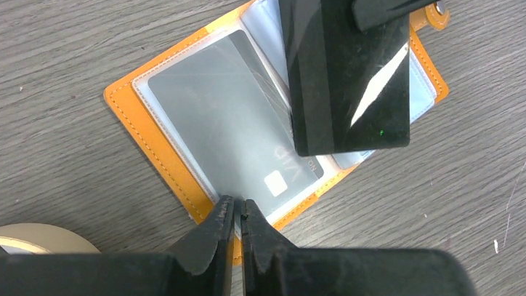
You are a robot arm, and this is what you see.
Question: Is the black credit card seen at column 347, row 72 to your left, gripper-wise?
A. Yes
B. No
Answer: B. No

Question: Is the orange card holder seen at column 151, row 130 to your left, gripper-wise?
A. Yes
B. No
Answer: A. Yes

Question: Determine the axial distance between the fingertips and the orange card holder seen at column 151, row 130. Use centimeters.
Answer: 2.4 centimeters

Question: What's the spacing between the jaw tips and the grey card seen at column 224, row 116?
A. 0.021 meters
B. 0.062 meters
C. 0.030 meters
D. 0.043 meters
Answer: D. 0.043 meters

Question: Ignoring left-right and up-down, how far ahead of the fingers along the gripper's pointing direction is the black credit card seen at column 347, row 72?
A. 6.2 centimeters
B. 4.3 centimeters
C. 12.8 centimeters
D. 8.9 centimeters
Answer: B. 4.3 centimeters

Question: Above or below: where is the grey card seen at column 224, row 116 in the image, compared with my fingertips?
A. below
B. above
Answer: B. above

